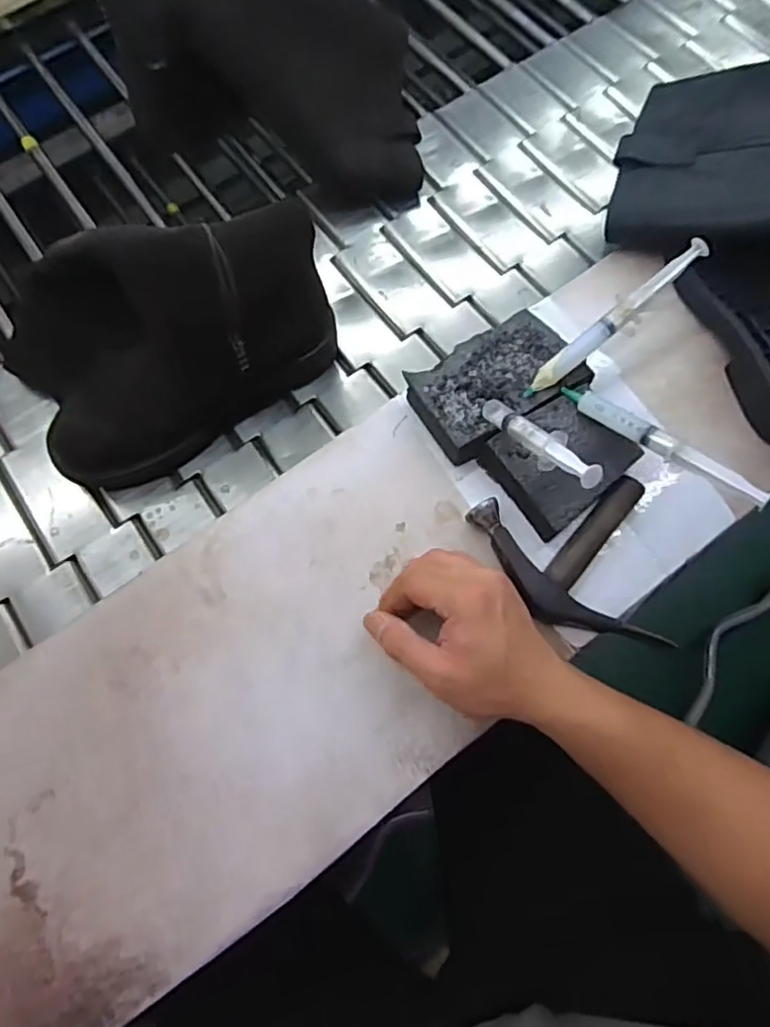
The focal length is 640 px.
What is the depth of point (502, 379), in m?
0.504
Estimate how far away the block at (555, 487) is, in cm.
50.0
